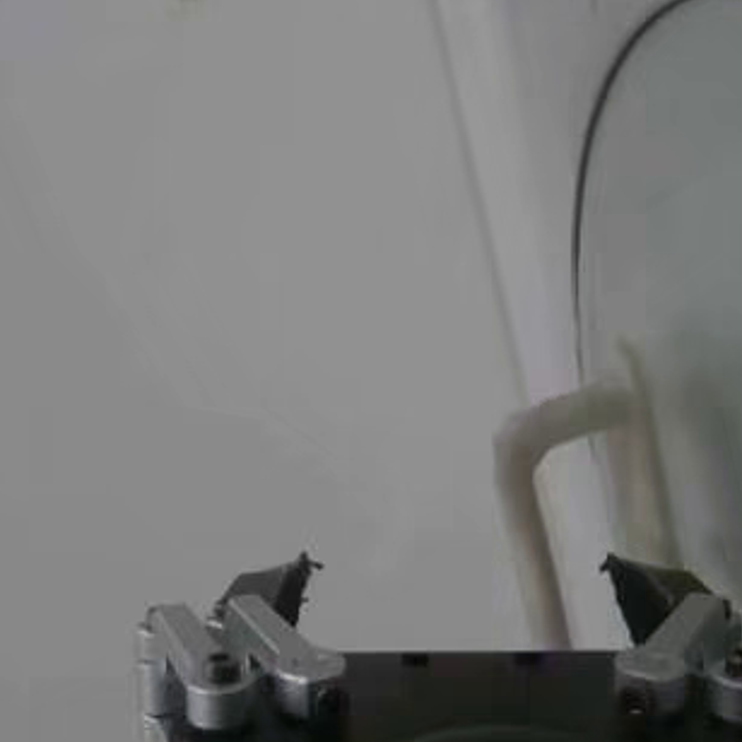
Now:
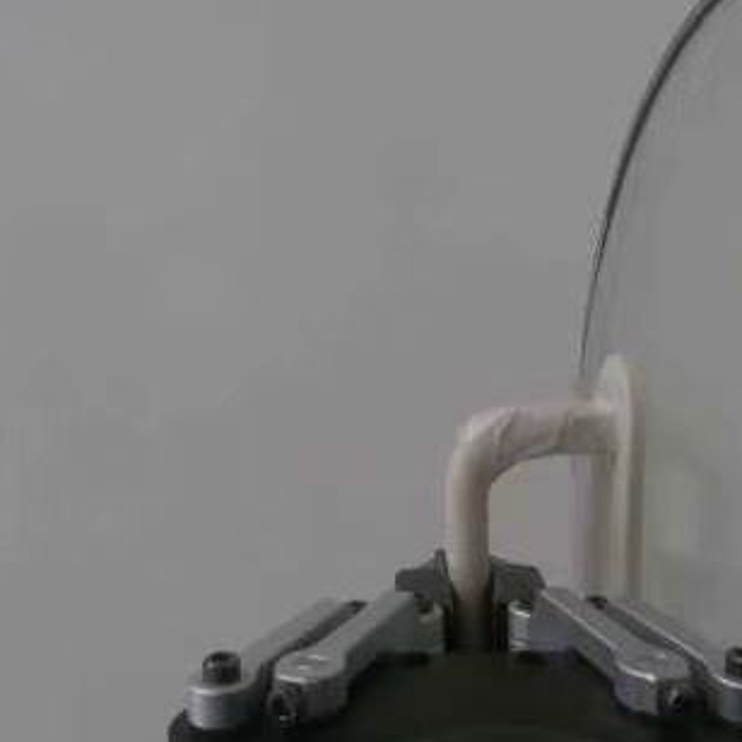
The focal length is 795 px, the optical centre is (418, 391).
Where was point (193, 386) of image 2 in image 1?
out of view
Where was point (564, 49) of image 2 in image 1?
[117, 163]
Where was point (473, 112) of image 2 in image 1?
[37, 230]
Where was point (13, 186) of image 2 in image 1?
out of view
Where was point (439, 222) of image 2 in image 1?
[21, 341]
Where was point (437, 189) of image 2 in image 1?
[13, 309]
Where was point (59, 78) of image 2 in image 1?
out of view
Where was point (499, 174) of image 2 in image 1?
[73, 287]
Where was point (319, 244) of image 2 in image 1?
out of view
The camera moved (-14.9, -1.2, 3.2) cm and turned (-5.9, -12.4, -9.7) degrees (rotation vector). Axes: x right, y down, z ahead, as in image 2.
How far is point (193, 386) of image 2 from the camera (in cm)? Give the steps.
In image 1: out of view, so can't triangulate
Depth by eye ≈ 57.2 cm
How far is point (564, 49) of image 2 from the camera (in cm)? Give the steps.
In image 1: (117, 163)
Lens distortion: small
Without the rotation = (117, 163) rotated by (5.9, 12.4, 9.7) degrees = (341, 53)
Shift in x = 341 - 564 = -223 px
Pixels from centre = 341 - 418 = -77 px
Depth = (focal length · move right - pixels from centre · move ahead) / shift = (795 · (-14.9) - (-77) · 3.2) / (-223) = (-11845.5 - (-246.4)) / (-223) = -11599.1 / (-223) = 52.0 cm
